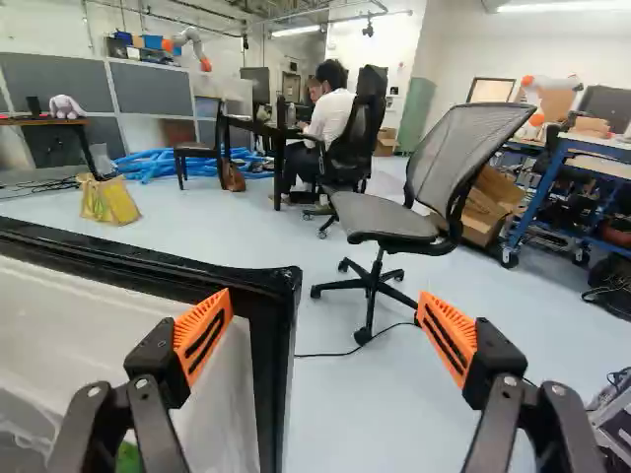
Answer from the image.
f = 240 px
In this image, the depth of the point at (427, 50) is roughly 17 feet.
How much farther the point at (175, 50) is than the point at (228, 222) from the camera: 3 feet.
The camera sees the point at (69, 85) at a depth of 7 feet.
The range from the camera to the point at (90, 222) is 6 feet.
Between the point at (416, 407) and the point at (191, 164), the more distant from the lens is the point at (191, 164).
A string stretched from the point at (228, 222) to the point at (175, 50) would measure 10 feet.
